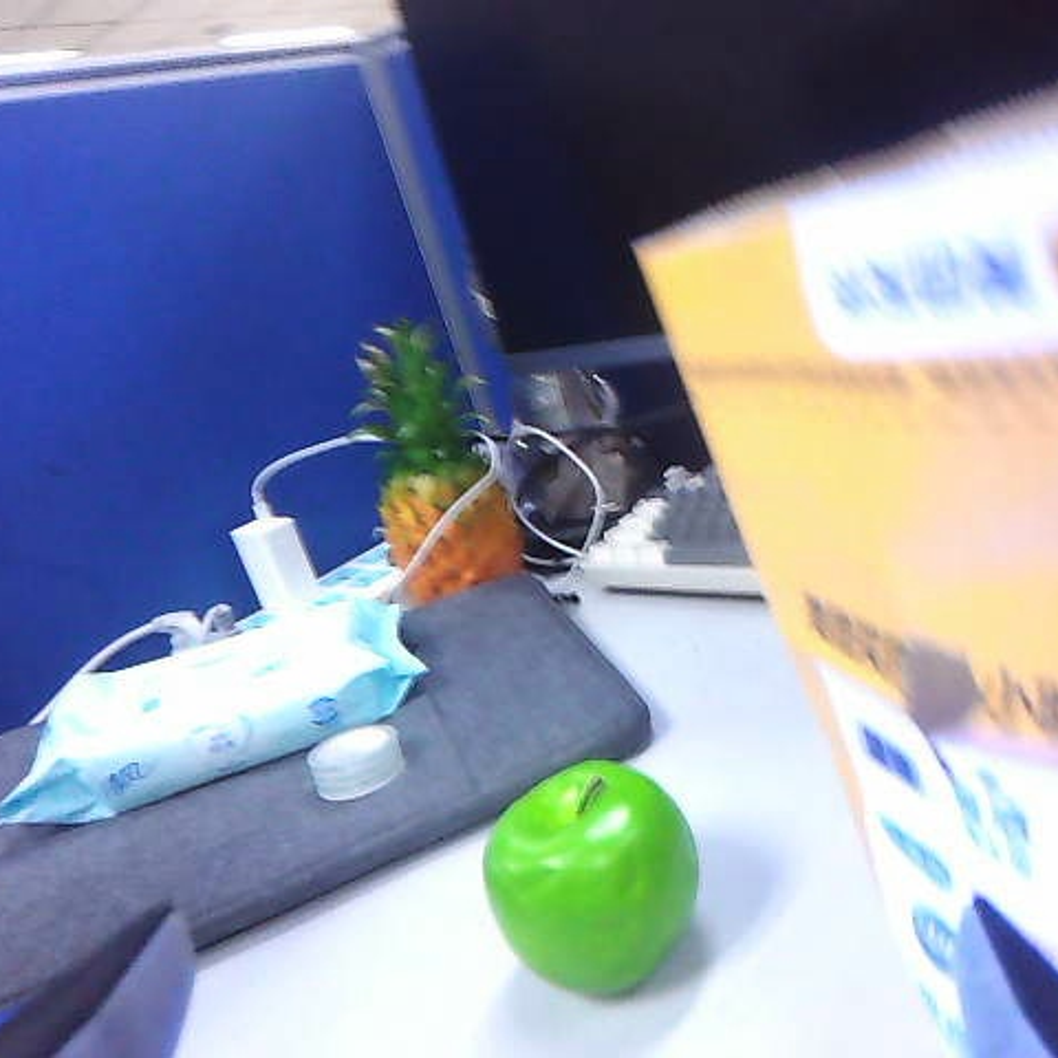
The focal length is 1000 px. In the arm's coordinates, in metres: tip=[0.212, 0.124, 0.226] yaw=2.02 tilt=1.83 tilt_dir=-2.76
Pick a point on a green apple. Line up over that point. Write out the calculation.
Green apple: pixel (589, 858)
Going straight down, the gripper lands: below the image
Offset right in the image ~ -0.062 m
Offset up in the image ~ 0.228 m
Image right, in the arm's axes = (cos(yaw), sin(yaw)) = (cos(2.02), sin(2.02)) = (-0.434, 0.901)
Image up, in the arm's axes = (-sin(yaw), cos(yaw)) = (-0.901, -0.434)
Move = offset right * image right + offset up * image up = -0.062 * (-0.434, 0.901) + 0.228 * (-0.901, -0.434) = (-0.179, -0.155) m
Target = tip + move = (0.212, 0.124) + (-0.179, -0.155) = (0.033, -0.031) m
Distance to move = sqrt((-0.179)**2 + (-0.155)**2) = 0.237 m
Lined up before moving (within 0.02 m)? 0.237 >= 0.02, so no
